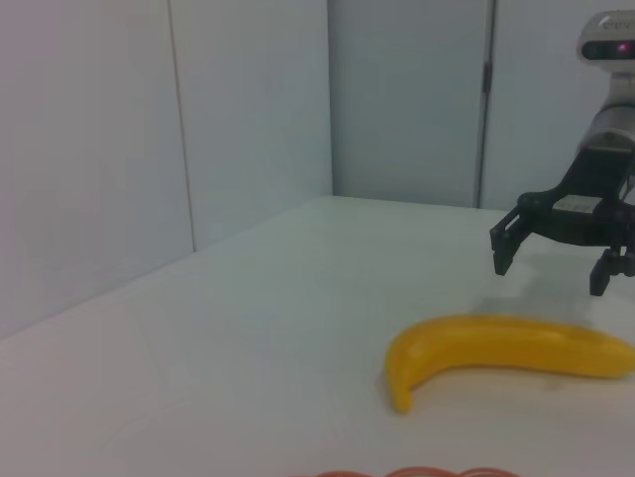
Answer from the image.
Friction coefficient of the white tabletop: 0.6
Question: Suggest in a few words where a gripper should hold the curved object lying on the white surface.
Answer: Around the middle, gently

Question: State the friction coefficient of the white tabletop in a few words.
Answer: 0.6

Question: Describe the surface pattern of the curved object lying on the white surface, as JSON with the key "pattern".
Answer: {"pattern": "plain"}

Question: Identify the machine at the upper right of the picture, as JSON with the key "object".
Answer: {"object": "robot arm with a gripper"}

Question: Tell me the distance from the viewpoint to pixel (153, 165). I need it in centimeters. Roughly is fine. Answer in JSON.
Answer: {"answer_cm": 66}

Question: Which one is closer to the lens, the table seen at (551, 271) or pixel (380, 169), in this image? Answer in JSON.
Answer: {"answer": "table seen at (551, 271)"}

